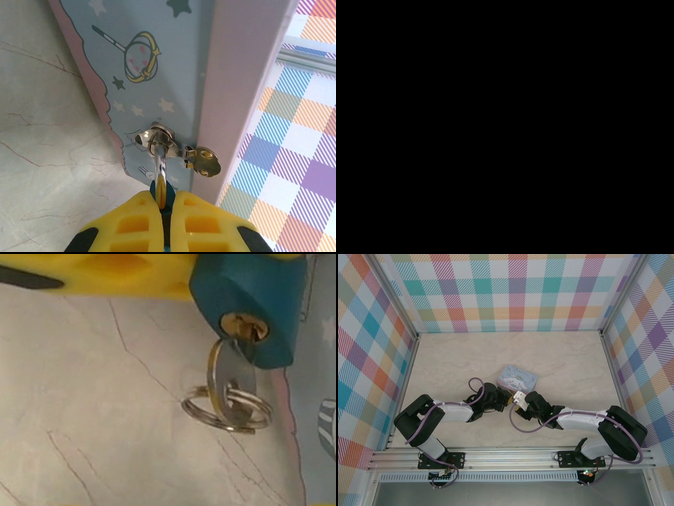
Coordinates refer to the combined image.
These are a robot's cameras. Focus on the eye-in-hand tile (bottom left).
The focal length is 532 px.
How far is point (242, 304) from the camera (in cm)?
8.3
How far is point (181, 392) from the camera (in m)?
0.153
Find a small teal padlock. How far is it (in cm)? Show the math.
Position in the image: (250, 311)
Endpoints: (193, 298), (299, 315)
Size in pixels = √((299 - 193)² + (315 - 298)²) = 107 px
Actual size ≈ 1.8 cm
Distance from the camera = focal length · actual size / size in pixels = 532 · 1.8 / 107 = 8.9 cm
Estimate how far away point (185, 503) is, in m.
0.143
